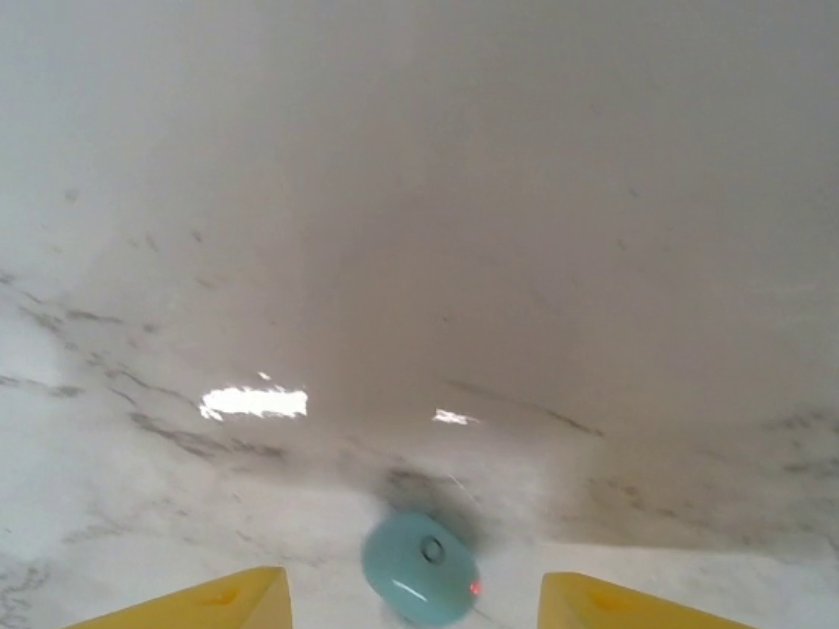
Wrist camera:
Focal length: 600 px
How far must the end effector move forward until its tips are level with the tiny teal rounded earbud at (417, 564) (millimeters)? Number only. 6
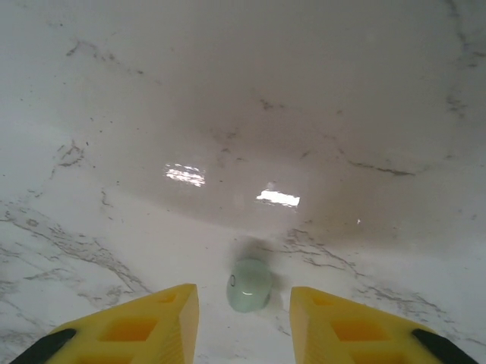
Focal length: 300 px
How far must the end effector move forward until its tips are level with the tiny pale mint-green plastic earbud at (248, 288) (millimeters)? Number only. 12
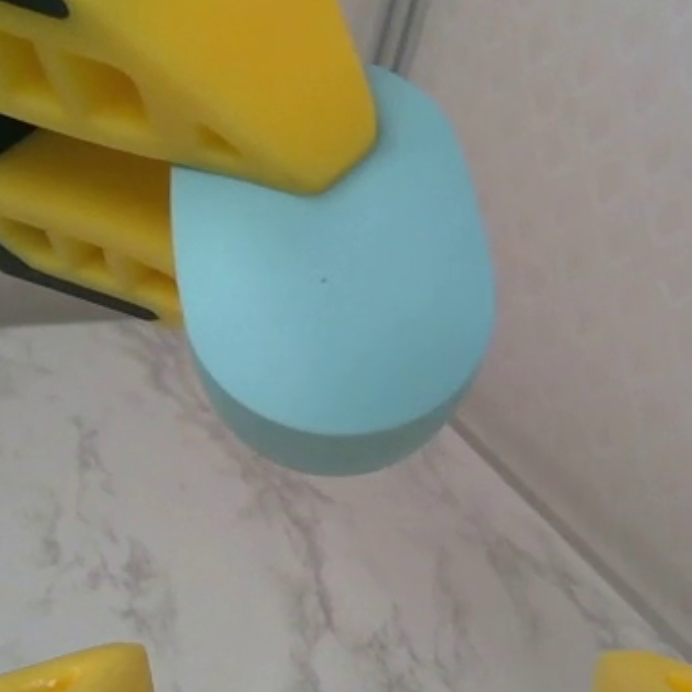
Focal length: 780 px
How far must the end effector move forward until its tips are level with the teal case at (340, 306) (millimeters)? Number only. 21
